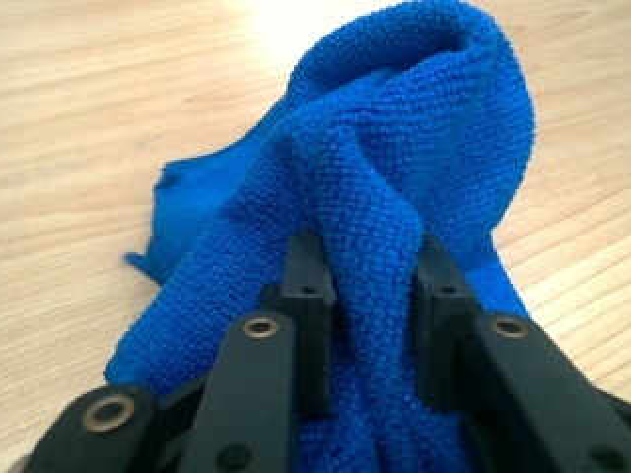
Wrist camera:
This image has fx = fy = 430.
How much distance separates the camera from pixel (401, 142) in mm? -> about 90 mm
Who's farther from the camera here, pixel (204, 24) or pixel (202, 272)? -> pixel (204, 24)
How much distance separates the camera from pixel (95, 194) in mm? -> about 201 mm
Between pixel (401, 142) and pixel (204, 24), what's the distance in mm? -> about 260 mm
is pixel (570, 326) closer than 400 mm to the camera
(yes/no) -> yes
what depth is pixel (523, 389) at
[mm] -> about 57 mm
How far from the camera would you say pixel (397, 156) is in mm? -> about 91 mm
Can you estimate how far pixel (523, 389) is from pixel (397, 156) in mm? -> about 52 mm
